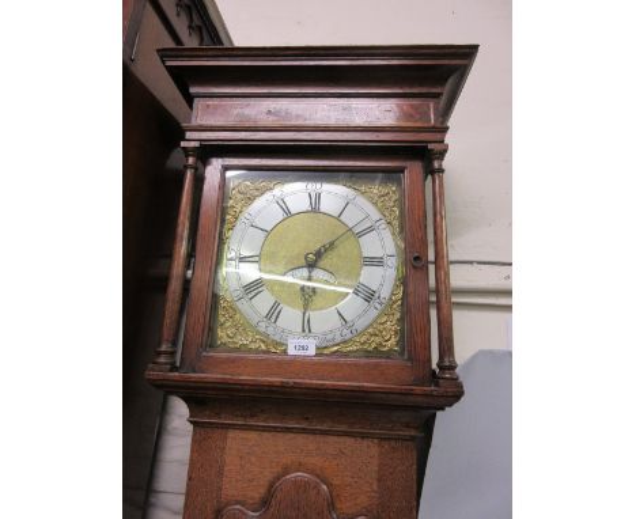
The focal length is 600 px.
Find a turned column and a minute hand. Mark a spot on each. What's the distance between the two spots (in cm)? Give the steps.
Turned column: pixel (442, 269), depth ~ 87.0 cm
Minute hand: pixel (333, 241), depth ~ 92.6 cm
Difference across the image ~ 16.3 cm
Depth difference = 92.6 - 87.0 = 5.6 cm
Distance = sqrt(difference across the image**2 + depth difference**2) = sqrt(16.3**2 + 5.6**2) = 17.2 cm
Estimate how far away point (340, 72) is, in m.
0.93
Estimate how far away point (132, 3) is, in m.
0.98
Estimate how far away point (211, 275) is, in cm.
91.4
